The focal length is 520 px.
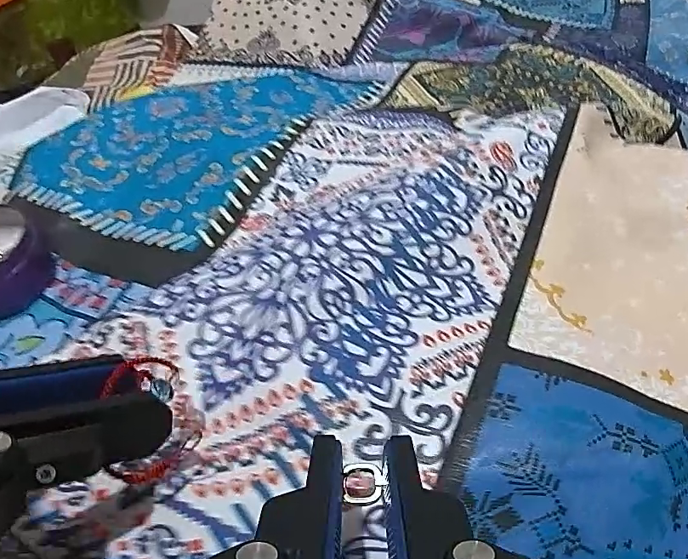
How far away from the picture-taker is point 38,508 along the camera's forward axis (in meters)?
0.125

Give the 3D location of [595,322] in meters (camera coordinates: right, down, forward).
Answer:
(0.092, 0.014, 0.177)

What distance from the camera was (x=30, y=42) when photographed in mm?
1283

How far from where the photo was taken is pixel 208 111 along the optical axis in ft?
1.245

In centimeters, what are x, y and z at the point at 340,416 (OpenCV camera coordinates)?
(-0.1, 3.9, 14.8)

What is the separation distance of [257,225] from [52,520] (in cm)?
19.2

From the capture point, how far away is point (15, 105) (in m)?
0.847

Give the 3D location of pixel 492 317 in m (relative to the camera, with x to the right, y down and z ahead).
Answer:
(0.051, 0.013, 0.174)

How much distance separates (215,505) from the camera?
128 mm

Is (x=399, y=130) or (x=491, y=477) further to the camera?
(x=399, y=130)

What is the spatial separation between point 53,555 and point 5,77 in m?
1.849

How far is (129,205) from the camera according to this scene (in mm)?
314

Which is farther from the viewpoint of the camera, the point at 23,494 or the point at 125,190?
the point at 125,190

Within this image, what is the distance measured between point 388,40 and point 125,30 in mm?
1424

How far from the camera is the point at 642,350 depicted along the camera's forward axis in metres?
0.164

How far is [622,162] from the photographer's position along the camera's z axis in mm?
258

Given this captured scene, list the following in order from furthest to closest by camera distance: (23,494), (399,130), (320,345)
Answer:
(399,130) → (320,345) → (23,494)

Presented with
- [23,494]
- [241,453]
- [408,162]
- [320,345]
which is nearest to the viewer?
[23,494]

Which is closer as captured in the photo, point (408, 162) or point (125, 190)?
point (408, 162)

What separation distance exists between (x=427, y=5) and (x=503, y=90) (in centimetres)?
25.9

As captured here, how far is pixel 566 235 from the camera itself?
209 millimetres

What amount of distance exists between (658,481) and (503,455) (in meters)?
0.047

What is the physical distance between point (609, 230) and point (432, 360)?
11.9 cm
